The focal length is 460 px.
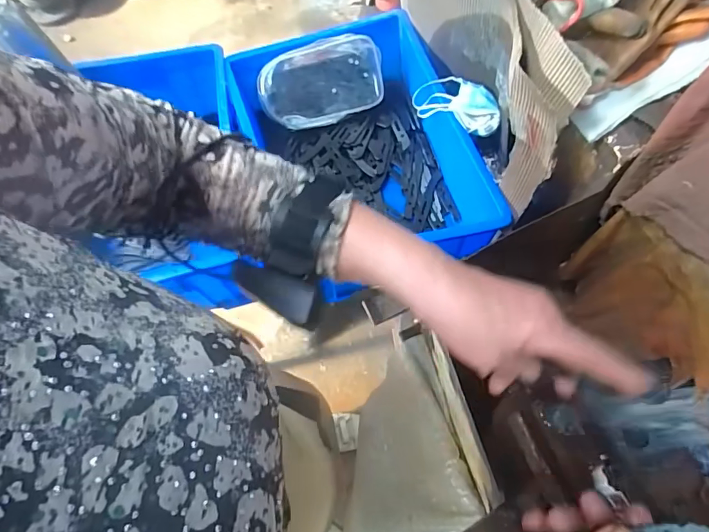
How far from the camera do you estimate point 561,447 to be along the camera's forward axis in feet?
1.34

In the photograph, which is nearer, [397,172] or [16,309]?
[16,309]

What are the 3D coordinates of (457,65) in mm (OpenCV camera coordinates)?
(152, -290, 665)

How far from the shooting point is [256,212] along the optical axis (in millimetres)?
310

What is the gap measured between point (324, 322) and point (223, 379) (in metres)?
1.17

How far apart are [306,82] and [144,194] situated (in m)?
0.53

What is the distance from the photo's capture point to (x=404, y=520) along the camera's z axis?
0.51 m

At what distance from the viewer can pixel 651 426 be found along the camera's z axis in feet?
1.52

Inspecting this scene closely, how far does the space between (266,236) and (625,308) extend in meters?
0.40

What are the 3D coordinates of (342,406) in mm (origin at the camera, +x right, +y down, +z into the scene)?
(-29, 385, 1232)

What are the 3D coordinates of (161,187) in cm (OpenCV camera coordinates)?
(-12.0, -4.8, 29.9)

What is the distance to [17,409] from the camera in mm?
155

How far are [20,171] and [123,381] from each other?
10.7 cm

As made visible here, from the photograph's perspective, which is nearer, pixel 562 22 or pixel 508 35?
pixel 562 22

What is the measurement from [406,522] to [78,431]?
439 millimetres

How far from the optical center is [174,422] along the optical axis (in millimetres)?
185

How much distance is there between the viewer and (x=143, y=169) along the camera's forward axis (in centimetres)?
28.4

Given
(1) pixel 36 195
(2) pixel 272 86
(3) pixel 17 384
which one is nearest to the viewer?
(3) pixel 17 384

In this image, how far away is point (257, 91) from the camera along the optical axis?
2.494 feet

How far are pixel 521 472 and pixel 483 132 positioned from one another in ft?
1.48

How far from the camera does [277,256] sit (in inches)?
12.68

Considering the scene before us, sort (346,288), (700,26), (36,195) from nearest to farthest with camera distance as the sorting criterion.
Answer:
(36,195), (700,26), (346,288)

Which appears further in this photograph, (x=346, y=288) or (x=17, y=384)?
(x=346, y=288)
